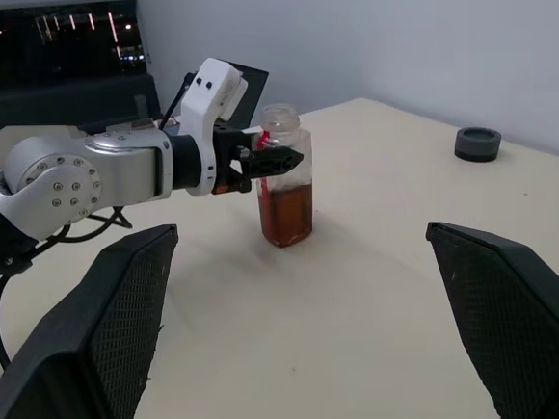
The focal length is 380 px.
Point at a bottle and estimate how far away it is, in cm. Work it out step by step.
Position in the image: (285, 195)
Opposite edges: (284, 104), (284, 247)
Size in the image = 247 - 104 = 143 px
True size ~ 15.4 cm
Distance = focal length * true size / size in the image = 380 * 15.4 / 143 = 40.9 cm
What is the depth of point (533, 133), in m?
0.592
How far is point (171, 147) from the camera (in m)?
0.300
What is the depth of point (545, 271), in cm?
6.9
